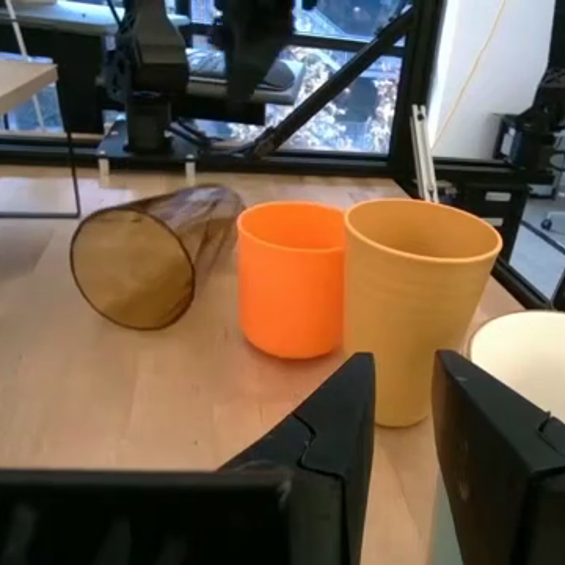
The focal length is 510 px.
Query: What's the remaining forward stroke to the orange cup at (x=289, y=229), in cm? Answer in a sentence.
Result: The forward distance from the fingertips along the gripper's axis to the orange cup at (x=289, y=229) is 27.1 cm.
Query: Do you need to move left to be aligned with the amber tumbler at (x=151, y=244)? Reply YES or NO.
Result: YES
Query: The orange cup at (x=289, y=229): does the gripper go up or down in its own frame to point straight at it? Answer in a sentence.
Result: In the gripper's frame, the vertical direction toward the orange cup at (x=289, y=229) is down.
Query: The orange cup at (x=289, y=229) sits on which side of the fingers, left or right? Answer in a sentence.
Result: To line up with the orange cup at (x=289, y=229), the gripper must shift left.
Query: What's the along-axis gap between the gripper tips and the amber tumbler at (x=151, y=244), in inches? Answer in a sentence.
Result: In the gripper's forward direction, the gap from the tips to the amber tumbler at (x=151, y=244) measures 9.8 in.
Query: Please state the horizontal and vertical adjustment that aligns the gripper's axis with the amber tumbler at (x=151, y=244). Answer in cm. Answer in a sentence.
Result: In the tool frame, pointing the fingers straight at the amber tumbler at (x=151, y=244) calls for a shift of 15.7 cm left and 3.8 cm down.
